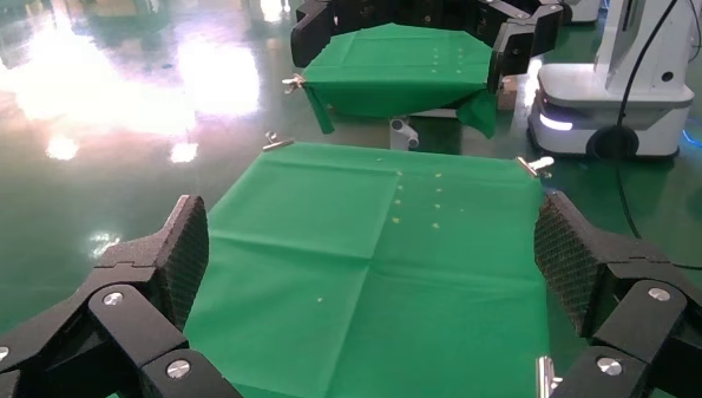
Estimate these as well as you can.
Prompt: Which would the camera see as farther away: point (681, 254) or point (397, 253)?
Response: point (681, 254)

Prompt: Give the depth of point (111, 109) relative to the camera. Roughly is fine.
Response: around 2.7 meters

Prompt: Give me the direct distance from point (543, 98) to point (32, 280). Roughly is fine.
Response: around 2.0 meters

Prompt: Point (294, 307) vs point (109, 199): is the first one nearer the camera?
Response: yes

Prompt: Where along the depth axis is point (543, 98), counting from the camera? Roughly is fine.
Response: around 2.1 meters

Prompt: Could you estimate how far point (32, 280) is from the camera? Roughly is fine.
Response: around 1.6 meters

